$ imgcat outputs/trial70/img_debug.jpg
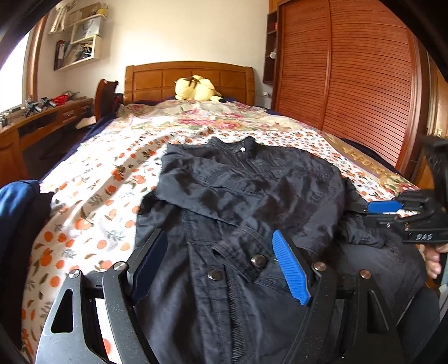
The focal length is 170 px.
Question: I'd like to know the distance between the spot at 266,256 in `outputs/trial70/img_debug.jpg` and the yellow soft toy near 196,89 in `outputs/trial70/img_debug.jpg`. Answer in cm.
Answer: 158.8 cm

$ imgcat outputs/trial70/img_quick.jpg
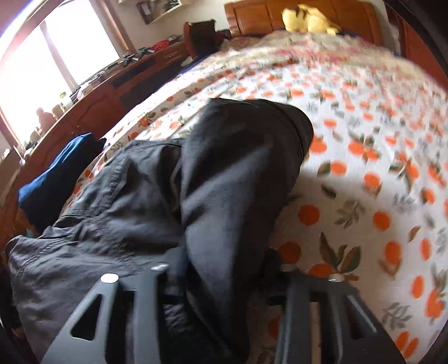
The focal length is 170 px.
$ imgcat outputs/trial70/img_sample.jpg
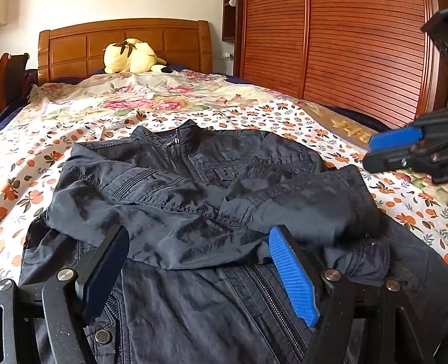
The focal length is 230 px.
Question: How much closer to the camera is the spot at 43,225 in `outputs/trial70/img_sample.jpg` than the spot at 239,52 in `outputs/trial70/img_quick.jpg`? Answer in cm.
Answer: 46.0 cm

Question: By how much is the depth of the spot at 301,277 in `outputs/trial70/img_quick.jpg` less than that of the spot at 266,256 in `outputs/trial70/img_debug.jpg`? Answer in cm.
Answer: 11.9 cm

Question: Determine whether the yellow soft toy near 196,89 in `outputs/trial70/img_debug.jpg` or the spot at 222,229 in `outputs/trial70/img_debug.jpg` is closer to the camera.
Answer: the spot at 222,229 in `outputs/trial70/img_debug.jpg`

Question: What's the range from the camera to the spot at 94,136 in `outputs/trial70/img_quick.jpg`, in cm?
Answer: 82.3 cm

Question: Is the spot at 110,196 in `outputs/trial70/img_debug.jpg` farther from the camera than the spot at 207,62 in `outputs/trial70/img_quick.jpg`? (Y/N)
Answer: N

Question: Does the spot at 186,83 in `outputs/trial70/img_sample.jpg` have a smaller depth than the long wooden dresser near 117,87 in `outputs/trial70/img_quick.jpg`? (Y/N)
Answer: N

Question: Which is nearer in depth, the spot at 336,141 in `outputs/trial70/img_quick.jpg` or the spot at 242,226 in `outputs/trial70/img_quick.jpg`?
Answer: the spot at 242,226 in `outputs/trial70/img_quick.jpg`

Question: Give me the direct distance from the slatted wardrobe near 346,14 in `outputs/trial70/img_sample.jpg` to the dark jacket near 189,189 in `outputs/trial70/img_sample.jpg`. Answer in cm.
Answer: 102.2 cm

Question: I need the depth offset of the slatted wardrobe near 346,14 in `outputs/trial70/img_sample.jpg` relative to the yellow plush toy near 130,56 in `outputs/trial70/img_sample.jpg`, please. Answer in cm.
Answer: -59.2 cm

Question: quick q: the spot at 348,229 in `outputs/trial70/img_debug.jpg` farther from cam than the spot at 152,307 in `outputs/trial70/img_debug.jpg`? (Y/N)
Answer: Y

